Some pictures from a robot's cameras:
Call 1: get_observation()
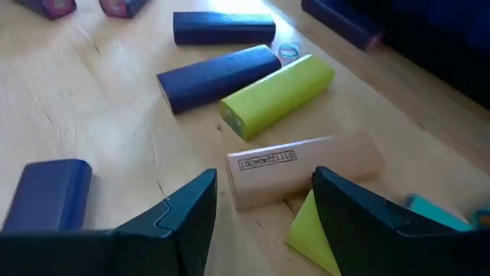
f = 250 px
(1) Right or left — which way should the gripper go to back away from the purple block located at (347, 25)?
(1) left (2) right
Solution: (1)
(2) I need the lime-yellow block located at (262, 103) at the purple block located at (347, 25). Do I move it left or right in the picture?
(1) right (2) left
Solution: (1)
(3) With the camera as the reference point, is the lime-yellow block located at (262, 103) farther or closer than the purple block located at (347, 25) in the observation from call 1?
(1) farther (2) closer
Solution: (2)
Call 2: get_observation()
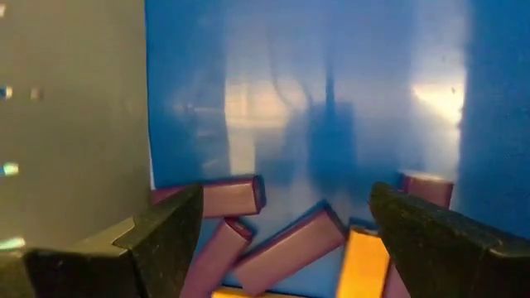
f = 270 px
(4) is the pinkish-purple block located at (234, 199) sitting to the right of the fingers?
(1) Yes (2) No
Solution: (2)
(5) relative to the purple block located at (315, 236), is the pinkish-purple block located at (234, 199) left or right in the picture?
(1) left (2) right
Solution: (1)
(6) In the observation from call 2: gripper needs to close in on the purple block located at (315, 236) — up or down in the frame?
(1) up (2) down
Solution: (2)
